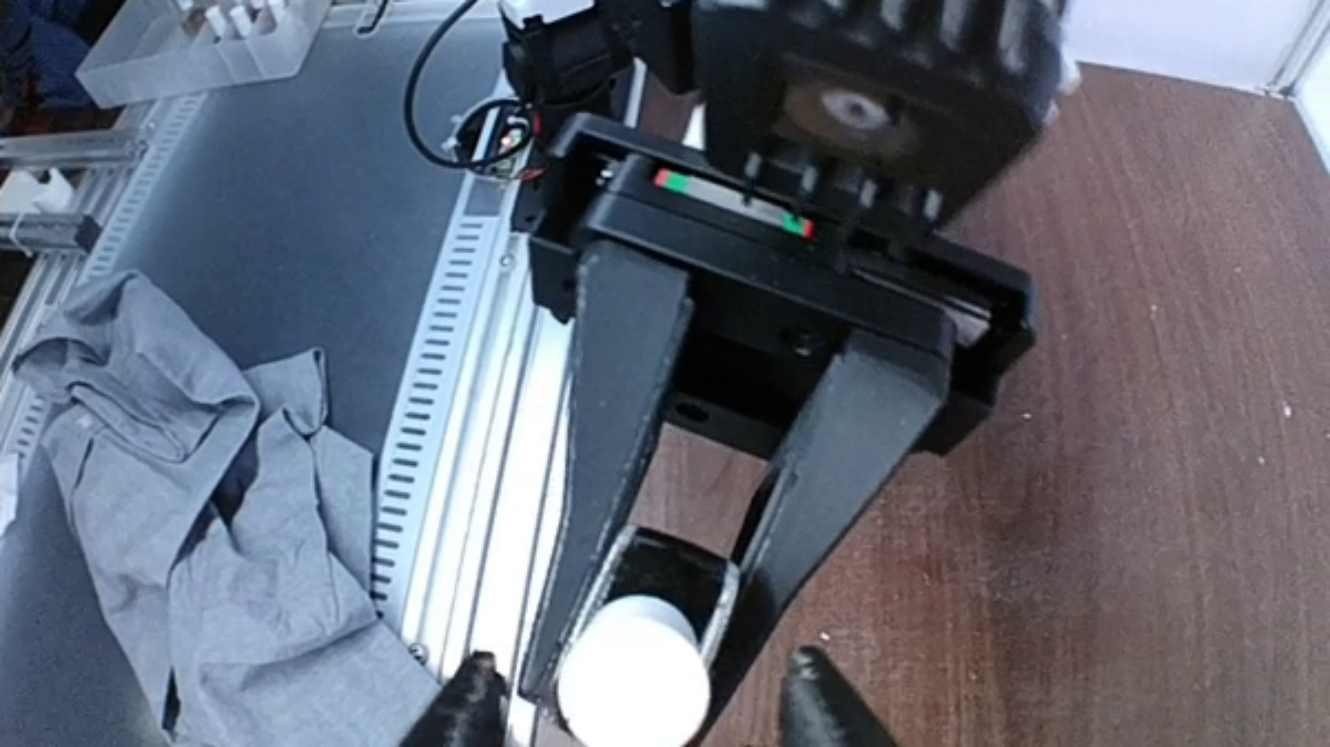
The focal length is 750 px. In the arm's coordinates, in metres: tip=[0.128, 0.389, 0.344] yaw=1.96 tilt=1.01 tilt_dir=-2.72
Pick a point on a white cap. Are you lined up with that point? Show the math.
White cap: pixel (632, 683)
Going straight down, the gripper lands at: (643, 688)
Gap right in the picture ≈ 0.000 m
Gap up in the picture ≈ -0.001 m
Picture right, in the arm's axes = (cos(yaw), sin(yaw)) = (cos(1.96), sin(1.96)) = (-0.379, 0.925)
Picture up, in the arm's axes = (-sin(yaw), cos(yaw)) = (-0.925, -0.379)
Move = gap right * picture right + gap up * picture up = 0.000 * (-0.379, 0.925) + (-0.001) * (-0.925, -0.379) = (0.001, 0.000) m
Target = tip + move = (0.128, 0.389) + (0.001, 0.000) = (0.129, 0.389) m
Distance to move = sqrt(0.001^2 + 0.000^2) = 0.001 m
Lined up (within 0.02 m)? 0.001 < 0.02, so yes
